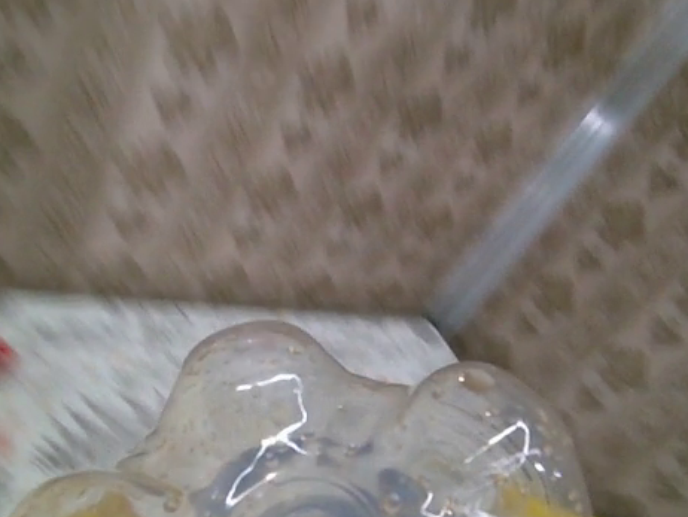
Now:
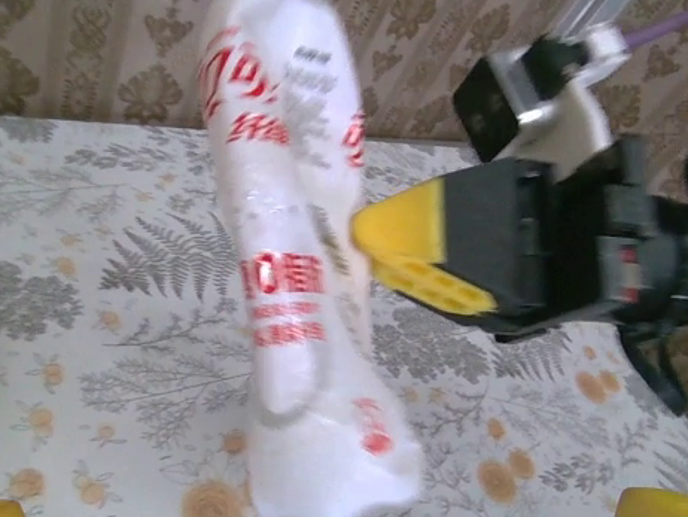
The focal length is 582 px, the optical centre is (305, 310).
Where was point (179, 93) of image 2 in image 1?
[141, 273]
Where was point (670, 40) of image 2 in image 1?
[594, 241]
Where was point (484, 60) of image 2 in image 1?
moved
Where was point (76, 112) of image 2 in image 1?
[40, 288]
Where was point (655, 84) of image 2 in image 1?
[585, 277]
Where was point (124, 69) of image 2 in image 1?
[89, 253]
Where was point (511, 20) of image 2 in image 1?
[453, 215]
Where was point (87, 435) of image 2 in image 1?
out of view
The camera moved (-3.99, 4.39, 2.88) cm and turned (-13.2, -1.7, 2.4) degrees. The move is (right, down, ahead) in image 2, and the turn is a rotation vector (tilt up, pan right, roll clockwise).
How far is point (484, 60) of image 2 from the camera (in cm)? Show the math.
Match in image 1: it moved, so can't triangulate
Depth by eye ≈ 26.4 cm
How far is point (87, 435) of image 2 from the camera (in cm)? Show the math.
Match in image 1: out of view, so can't triangulate
Depth by eye ≈ 38.1 cm
